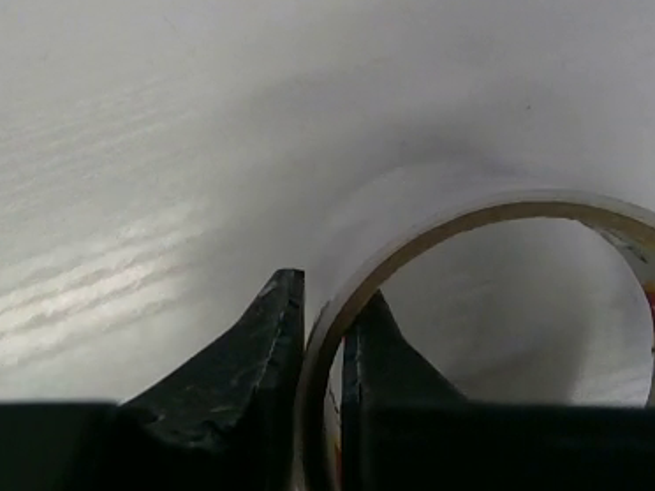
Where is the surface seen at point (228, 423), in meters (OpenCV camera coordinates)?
(-0.010, 0.019, 0.074)

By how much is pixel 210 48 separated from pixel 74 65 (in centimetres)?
3.2

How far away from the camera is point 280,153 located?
0.548 feet

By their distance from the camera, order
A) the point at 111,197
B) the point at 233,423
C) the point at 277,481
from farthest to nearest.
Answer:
the point at 111,197
the point at 277,481
the point at 233,423

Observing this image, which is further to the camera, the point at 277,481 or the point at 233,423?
the point at 277,481

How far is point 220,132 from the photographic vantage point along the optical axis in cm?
16.6

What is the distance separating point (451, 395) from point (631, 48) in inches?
4.91

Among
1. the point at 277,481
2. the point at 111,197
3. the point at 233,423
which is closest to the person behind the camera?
the point at 233,423

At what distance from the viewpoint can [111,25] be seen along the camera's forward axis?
0.162 meters

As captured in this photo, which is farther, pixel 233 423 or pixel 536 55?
pixel 536 55

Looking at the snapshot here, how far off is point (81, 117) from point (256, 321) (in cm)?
7.8

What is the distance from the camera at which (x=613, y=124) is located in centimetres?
17.1

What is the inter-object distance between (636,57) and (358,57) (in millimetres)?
71

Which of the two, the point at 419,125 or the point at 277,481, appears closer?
the point at 277,481

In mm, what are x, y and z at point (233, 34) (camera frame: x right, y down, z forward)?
(-22, -50, 164)

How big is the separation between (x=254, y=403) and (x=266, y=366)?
0.040 feet

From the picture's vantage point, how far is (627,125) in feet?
0.563

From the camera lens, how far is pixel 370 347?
102 mm

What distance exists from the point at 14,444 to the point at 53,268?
141 mm

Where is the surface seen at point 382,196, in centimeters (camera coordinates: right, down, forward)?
(1.4, -1.2, 16.9)

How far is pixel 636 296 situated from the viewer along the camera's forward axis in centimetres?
17.5

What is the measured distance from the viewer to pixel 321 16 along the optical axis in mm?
165

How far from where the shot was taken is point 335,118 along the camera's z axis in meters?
0.167
